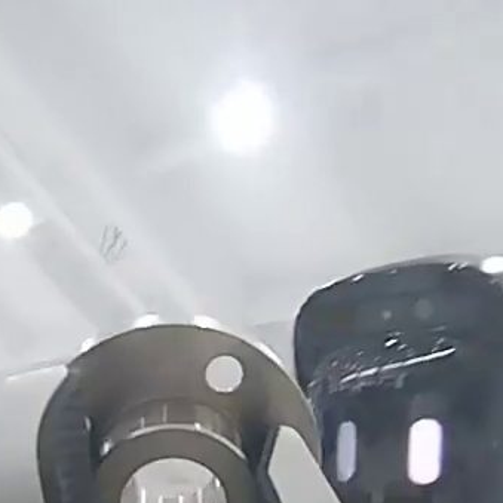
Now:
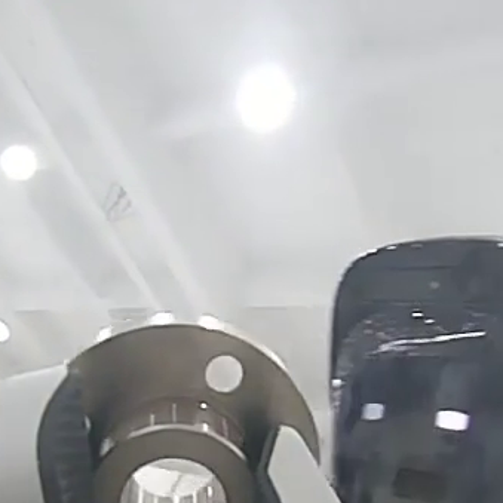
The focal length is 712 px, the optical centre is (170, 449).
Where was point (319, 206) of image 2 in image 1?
[312, 217]
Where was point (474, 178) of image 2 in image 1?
[461, 165]
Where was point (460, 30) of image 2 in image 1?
[423, 23]
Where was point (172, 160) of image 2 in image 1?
[160, 195]
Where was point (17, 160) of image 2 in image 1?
[11, 219]
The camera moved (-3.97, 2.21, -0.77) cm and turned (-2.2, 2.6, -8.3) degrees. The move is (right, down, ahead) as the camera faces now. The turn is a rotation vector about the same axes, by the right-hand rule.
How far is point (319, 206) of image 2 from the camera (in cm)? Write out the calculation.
In image 1: (312, 217)
Lens distortion: small
Without the rotation = (312, 217) rotated by (2.2, -2.6, 8.3) degrees = (314, 210)
Disparity in x = 314 - 319 = -5 px, too small to triangulate
Depth by eye ≈ 529.4 cm
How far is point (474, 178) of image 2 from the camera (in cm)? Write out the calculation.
In image 1: (461, 165)
Lens distortion: too large to triangulate
Depth by eye ≈ 466.6 cm
